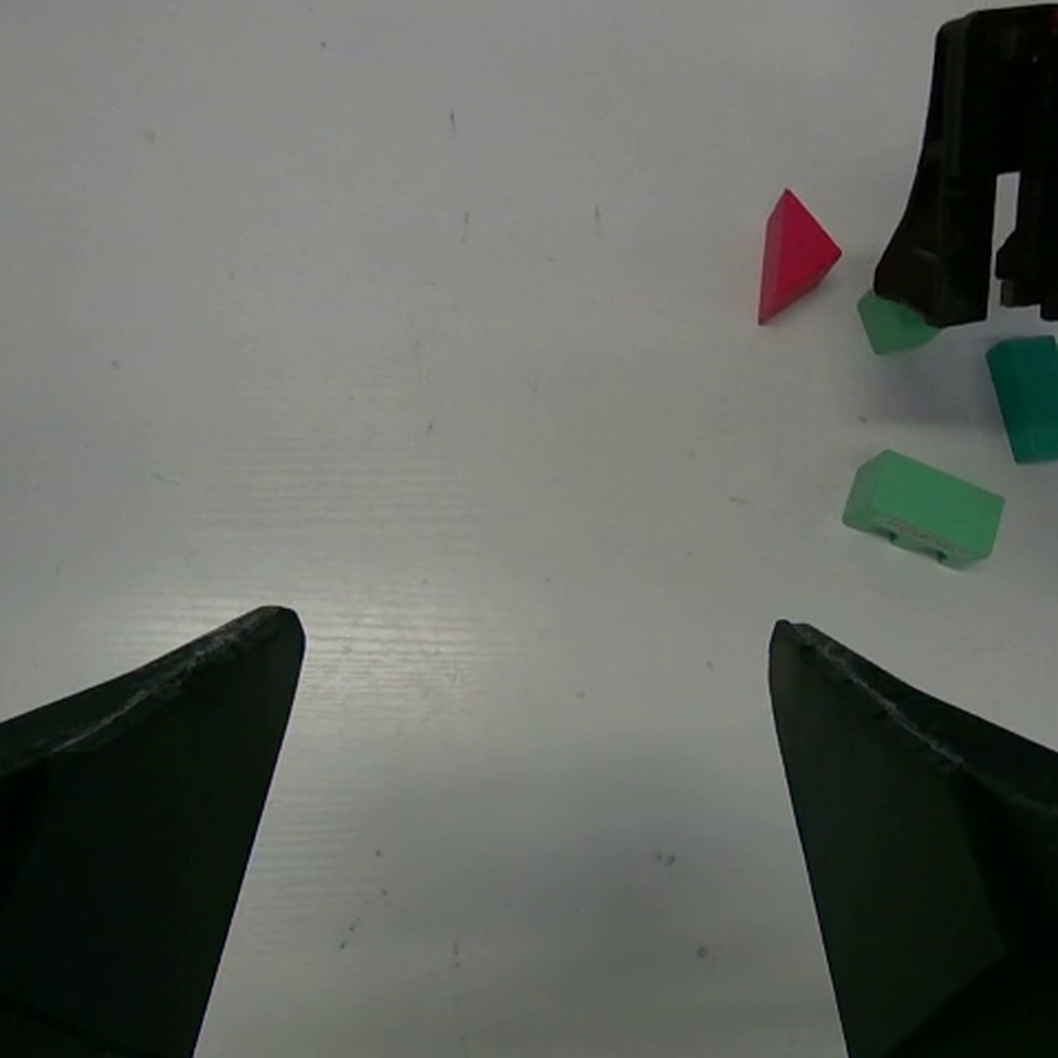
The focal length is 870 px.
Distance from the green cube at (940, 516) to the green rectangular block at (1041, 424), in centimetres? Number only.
8

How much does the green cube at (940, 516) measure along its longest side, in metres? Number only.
0.06

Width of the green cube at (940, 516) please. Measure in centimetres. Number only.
4

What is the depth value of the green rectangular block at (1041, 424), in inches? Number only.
16

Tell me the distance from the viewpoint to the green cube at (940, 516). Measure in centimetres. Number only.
38

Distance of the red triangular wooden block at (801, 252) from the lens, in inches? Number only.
16

